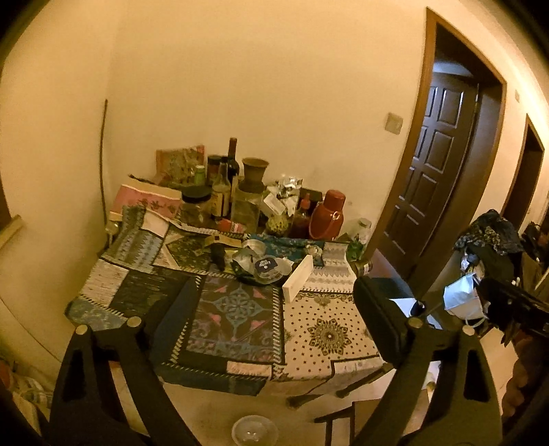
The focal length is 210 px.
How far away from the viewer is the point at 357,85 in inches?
26.94

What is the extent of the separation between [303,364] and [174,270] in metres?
0.382

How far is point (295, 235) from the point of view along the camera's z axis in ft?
2.278

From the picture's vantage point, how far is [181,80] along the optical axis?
64.6 cm

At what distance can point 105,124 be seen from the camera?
0.684 meters

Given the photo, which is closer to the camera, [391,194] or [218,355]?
[218,355]

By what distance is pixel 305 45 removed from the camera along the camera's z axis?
597mm

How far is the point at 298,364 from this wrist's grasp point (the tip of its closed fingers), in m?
0.326

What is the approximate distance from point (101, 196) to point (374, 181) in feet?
4.554

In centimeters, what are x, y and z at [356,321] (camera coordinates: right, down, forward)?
(20.0, 24.5, 44.5)

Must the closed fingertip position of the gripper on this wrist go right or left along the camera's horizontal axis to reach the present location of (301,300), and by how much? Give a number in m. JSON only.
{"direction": "right", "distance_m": 0.066}

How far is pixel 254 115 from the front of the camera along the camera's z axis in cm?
75.0

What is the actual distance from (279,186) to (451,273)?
1487mm

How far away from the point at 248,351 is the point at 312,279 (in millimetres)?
274

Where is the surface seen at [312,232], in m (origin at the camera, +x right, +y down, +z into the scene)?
(0.120, 0.037, 0.657)

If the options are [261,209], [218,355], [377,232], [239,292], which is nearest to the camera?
[218,355]

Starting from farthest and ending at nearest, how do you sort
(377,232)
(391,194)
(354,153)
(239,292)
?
(377,232), (391,194), (354,153), (239,292)

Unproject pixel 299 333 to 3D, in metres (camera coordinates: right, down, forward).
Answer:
(0.053, 0.241, 0.407)

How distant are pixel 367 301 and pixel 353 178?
0.900 m

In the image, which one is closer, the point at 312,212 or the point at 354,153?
the point at 312,212

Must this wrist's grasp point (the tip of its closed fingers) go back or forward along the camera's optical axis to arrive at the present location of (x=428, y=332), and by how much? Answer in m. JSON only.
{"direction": "back", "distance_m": 0.072}

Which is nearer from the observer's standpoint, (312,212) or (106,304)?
(106,304)

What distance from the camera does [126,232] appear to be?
0.517 metres

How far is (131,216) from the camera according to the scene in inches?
21.16

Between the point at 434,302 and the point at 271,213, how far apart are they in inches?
61.87

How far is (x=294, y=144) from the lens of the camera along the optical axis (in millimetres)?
820

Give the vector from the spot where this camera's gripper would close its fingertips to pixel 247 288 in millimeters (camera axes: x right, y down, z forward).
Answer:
(-66, 130, 365)
